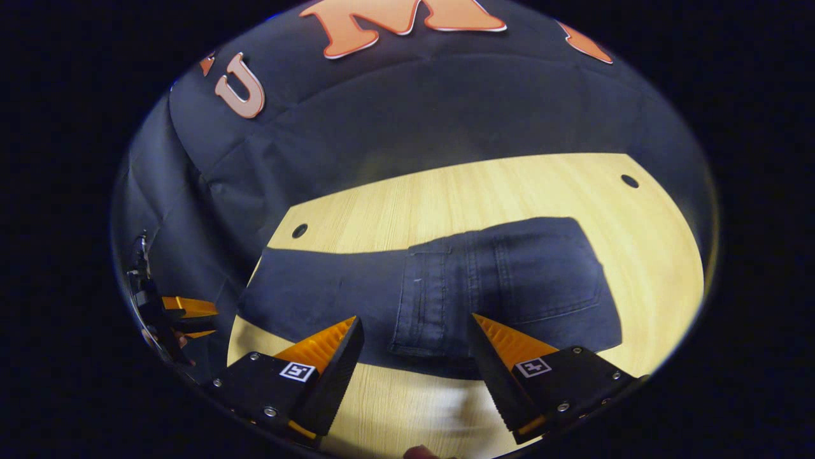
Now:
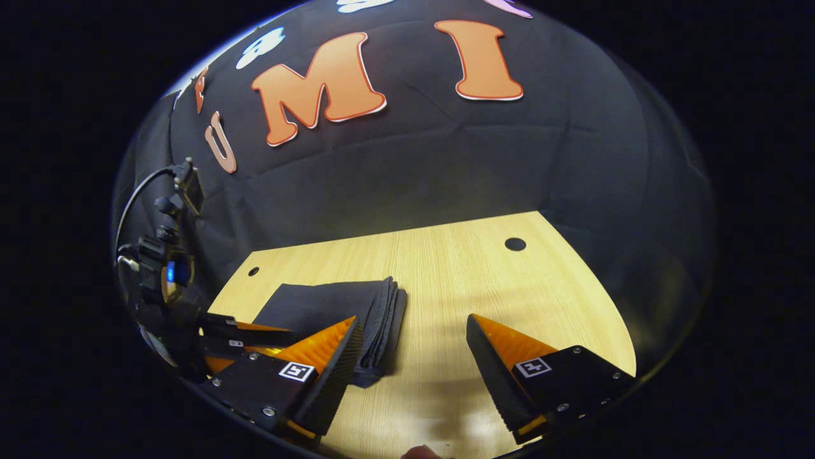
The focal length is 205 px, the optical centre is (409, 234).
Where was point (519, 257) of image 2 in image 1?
[635, 195]
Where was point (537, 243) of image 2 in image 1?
[644, 186]
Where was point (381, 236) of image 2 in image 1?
[492, 166]
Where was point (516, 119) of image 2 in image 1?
out of view
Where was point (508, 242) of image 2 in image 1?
[623, 178]
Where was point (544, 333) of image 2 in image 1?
[674, 271]
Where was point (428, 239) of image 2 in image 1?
[554, 170]
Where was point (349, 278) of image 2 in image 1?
[480, 218]
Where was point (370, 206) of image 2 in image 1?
[480, 126]
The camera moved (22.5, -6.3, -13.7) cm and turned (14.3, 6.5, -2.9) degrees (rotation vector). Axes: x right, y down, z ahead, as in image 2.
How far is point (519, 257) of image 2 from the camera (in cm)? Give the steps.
In image 1: (635, 195)
Lens distortion: too large to triangulate
Estimated depth ~ 40.6 cm
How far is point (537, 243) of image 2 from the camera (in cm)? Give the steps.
In image 1: (644, 186)
Lens distortion: too large to triangulate
Estimated depth ~ 42.7 cm
